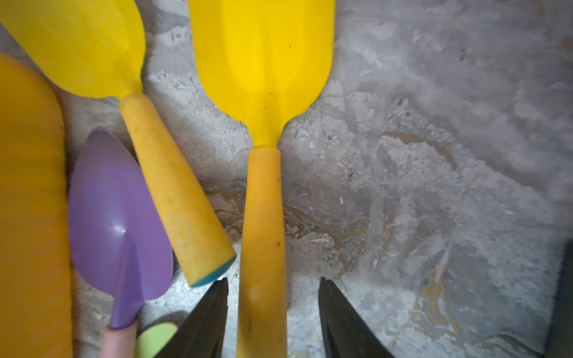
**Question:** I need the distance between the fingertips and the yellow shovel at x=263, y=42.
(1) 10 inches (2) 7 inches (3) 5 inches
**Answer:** 3

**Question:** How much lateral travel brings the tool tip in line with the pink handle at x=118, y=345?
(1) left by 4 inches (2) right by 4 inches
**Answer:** 1

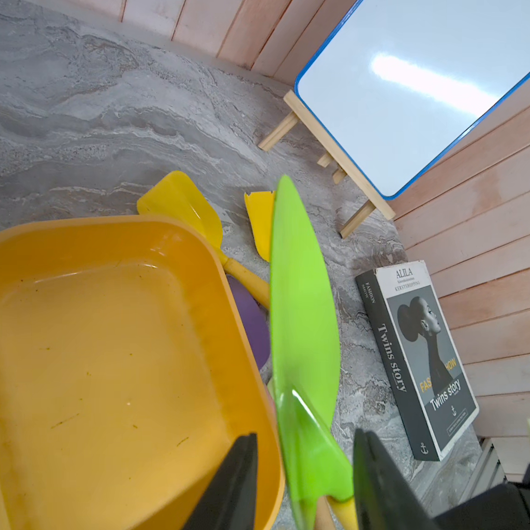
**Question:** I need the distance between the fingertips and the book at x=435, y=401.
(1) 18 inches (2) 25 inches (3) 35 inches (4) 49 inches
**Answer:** 1

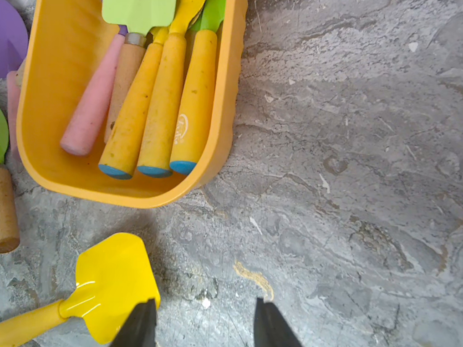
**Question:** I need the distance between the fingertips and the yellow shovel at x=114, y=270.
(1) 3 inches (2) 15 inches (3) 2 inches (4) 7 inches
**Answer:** 4

